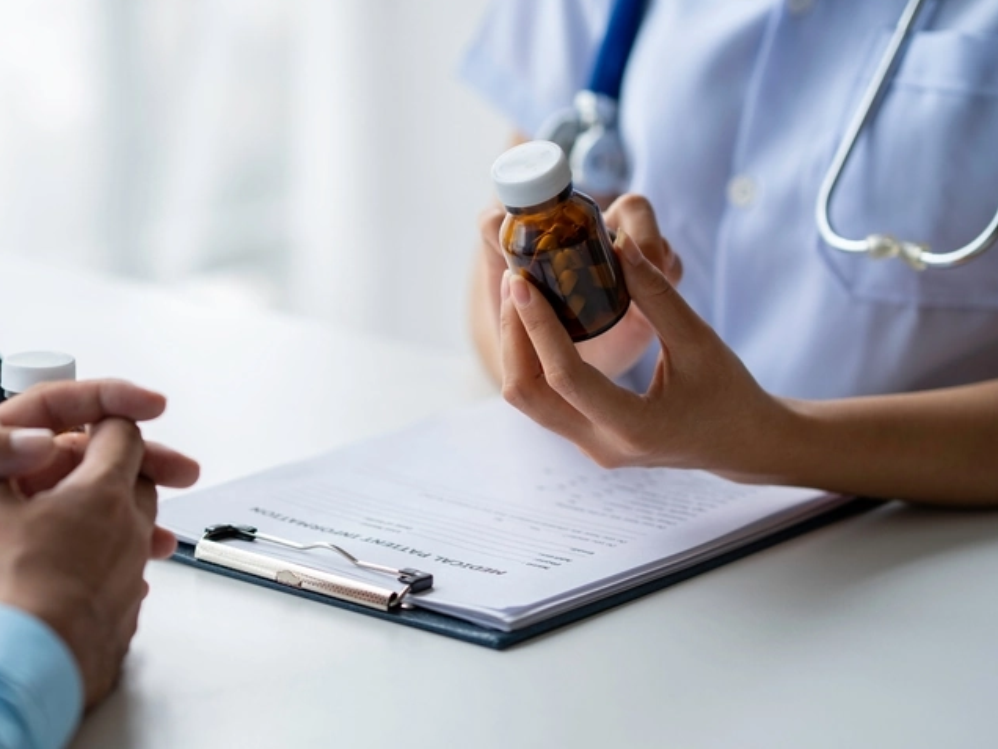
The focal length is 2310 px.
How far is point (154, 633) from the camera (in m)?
0.92
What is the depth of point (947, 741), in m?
0.84
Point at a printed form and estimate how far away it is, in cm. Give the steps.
Location: (495, 514)
Edge pixels: (165, 504), (843, 500)
Apparent span = √((843 − 165)² + (504 − 500)²) = 678 px
Physical span ≈ 30.0 cm
Distance = focal length × physical span / apparent span = 2310 × 30.0 / 678 = 102.2 cm
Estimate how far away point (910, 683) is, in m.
0.88
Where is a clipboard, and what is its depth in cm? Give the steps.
Location: (473, 630)
Edge pixels: (178, 561), (881, 504)
Apparent span = √((881 − 178)² + (561 − 504)²) = 705 px
Physical span ≈ 28.8 cm
Distance = focal length × physical span / apparent span = 2310 × 28.8 / 705 = 94.4 cm
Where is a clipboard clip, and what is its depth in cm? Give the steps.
Location: (308, 577)
Edge pixels: (198, 542), (430, 589)
Apparent span = √((430 − 198)² + (589 − 542)²) = 237 px
Physical span ≈ 9.7 cm
Distance = focal length × physical span / apparent span = 2310 × 9.7 / 237 = 94.5 cm
